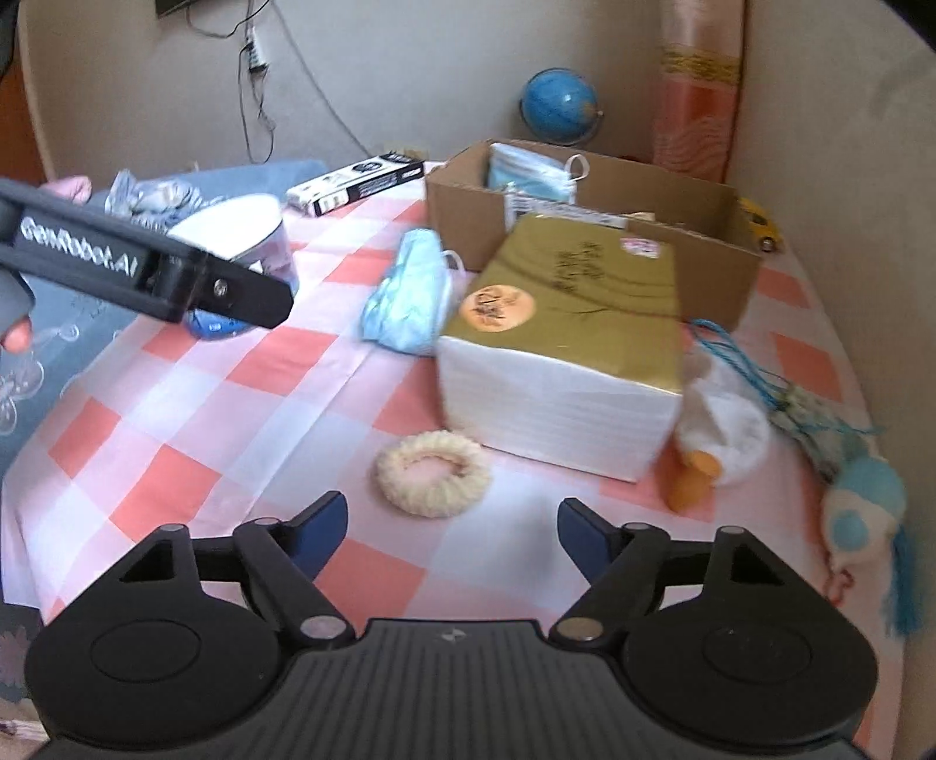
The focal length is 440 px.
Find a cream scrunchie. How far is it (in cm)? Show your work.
Pixel: (446, 497)
Edges: (383, 492), (483, 459)
Apparent size = √((483 - 383)² + (492 - 459)²) = 105 px
True size ≈ 4.4 cm
Depth = focal length × true size / apparent size = 440 × 4.4 / 105 = 18.4 cm
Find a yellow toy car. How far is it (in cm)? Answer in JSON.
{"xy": [765, 230], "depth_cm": 33.5}
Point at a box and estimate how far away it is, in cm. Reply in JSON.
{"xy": [560, 357], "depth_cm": 15.3}
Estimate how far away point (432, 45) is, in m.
0.968
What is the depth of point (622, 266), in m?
0.195
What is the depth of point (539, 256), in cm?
20.0
